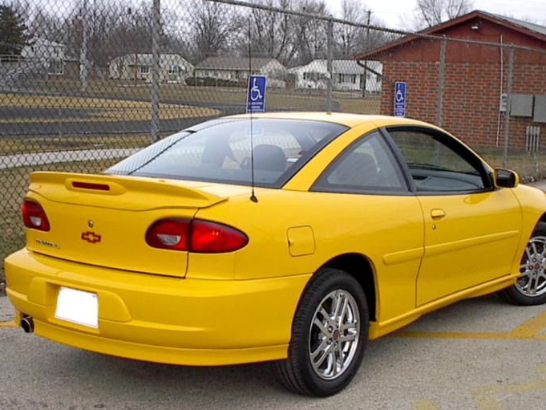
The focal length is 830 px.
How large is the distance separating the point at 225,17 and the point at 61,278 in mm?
4436

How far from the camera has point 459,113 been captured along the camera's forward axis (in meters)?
21.7

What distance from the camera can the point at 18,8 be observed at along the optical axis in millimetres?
6227

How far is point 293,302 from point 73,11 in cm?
360

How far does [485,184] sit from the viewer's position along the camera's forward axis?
227 inches

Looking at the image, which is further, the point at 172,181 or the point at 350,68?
the point at 350,68

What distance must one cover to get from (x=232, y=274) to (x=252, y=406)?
2.65ft

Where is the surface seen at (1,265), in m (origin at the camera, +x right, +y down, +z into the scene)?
(-2.20, 0.49, 6.76)

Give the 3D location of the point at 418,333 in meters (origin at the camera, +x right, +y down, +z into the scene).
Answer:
(0.97, 0.86, 5.55)

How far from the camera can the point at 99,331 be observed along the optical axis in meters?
3.95

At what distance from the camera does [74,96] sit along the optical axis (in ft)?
21.6

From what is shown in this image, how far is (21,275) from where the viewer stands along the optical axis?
4.33 metres

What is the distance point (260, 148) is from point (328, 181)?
50 cm

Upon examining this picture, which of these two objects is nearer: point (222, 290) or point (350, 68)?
point (222, 290)

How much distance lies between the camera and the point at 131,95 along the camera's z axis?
706cm

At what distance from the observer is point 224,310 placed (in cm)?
379

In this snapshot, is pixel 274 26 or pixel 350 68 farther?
pixel 350 68

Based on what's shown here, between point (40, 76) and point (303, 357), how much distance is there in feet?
11.2

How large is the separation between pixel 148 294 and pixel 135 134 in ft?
12.4

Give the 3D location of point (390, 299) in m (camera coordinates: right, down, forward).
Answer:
(0.67, 0.54, 4.71)

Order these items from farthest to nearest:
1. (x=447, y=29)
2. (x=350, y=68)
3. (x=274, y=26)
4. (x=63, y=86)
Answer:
(x=447, y=29) > (x=350, y=68) > (x=274, y=26) > (x=63, y=86)

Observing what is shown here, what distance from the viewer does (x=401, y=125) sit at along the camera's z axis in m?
5.29

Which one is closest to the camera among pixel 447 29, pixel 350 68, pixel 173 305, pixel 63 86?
pixel 173 305
